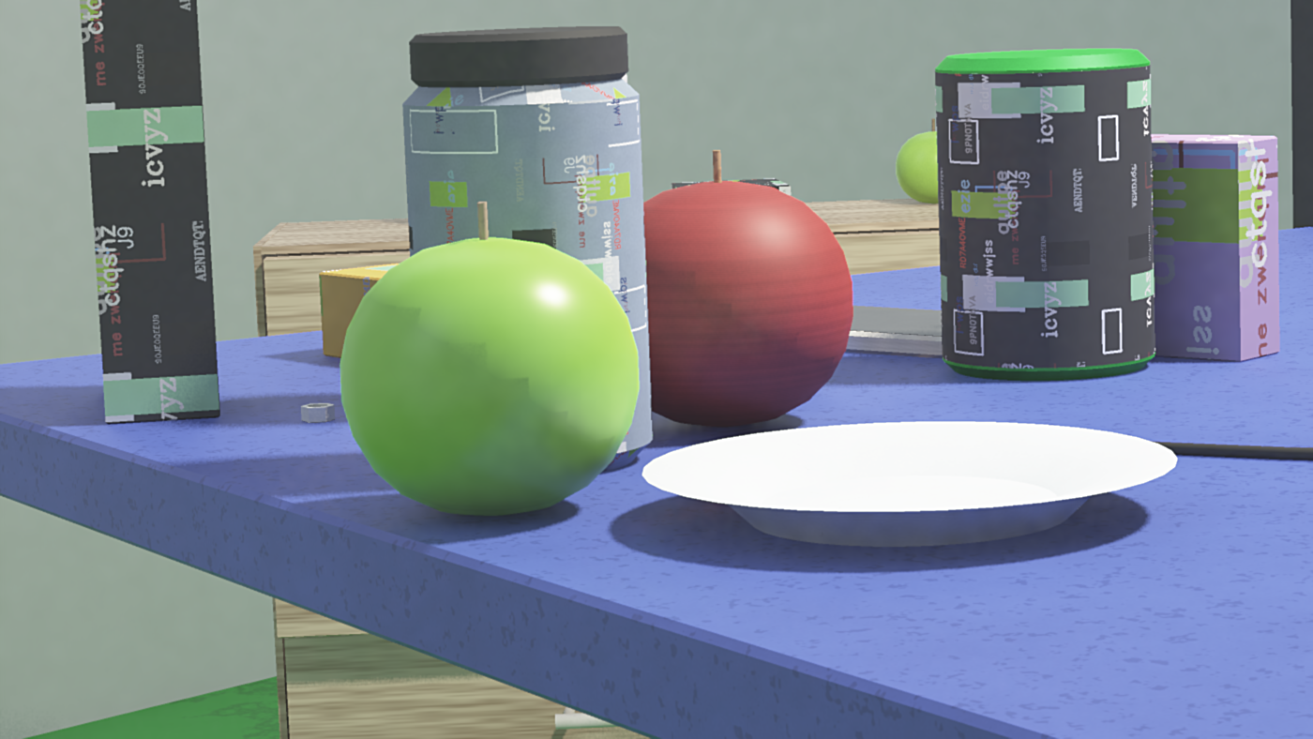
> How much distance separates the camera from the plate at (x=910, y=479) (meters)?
Maybe 0.858 m.
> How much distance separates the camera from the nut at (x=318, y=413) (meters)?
Maybe 1.033 m.
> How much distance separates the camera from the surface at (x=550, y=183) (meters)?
Maybe 0.891 m.
